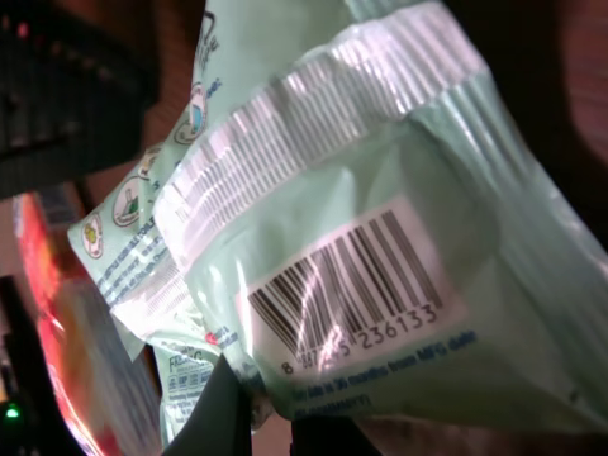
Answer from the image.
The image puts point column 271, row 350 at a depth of 0.069 m.
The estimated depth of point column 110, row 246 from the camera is 0.111 m.
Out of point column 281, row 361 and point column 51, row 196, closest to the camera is point column 281, row 361.
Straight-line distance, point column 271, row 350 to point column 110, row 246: 0.066 m.
